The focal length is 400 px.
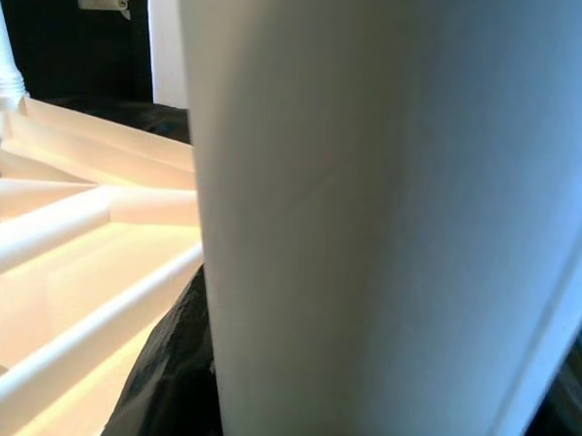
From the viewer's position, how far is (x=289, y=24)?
0.043 m

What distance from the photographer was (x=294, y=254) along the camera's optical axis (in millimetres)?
52

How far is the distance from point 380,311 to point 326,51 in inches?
1.31

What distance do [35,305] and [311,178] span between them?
10.81 inches

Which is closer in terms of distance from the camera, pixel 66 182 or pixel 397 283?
pixel 397 283

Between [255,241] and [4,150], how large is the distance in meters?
0.542

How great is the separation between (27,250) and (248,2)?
33.6cm

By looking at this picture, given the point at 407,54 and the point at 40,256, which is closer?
the point at 407,54

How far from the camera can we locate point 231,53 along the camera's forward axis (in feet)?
0.157

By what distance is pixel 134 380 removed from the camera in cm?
6.3

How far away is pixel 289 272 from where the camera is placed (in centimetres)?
5.3

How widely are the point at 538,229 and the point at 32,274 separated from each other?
327mm

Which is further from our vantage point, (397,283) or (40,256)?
(40,256)

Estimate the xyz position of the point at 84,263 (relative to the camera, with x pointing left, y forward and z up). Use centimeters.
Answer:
(16.2, 31.0, -3.6)

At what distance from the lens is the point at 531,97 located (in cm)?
4.2

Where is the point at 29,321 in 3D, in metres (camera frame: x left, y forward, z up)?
(0.158, 0.240, -0.063)

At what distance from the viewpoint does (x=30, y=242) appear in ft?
1.029

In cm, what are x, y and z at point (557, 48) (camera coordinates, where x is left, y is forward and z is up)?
(-2.8, 4.0, 1.8)

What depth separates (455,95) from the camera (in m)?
0.042

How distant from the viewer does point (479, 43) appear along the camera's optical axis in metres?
0.040
